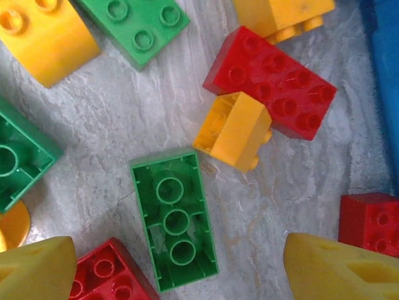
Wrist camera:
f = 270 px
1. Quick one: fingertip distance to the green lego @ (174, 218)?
4.7 centimetres
